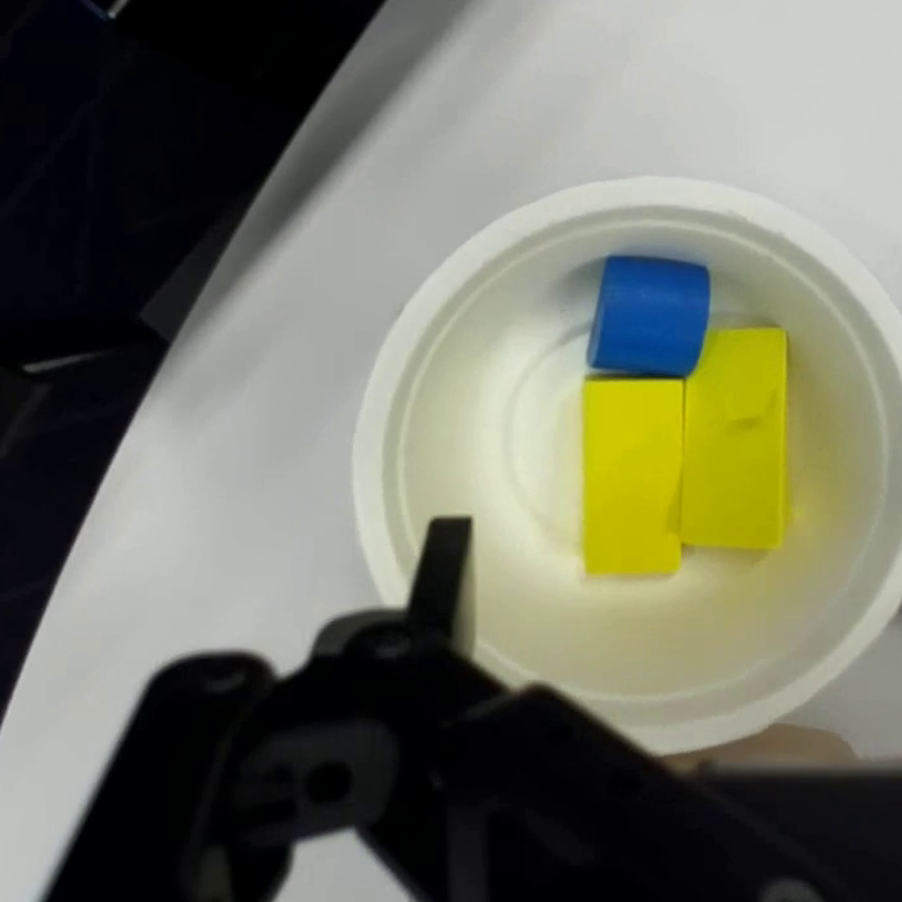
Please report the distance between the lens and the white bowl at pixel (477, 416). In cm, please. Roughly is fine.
29 cm.
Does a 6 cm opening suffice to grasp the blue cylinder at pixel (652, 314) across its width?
Yes.
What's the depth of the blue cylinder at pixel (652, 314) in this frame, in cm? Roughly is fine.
26 cm.
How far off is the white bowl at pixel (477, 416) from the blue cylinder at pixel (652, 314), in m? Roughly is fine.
0.06 m.
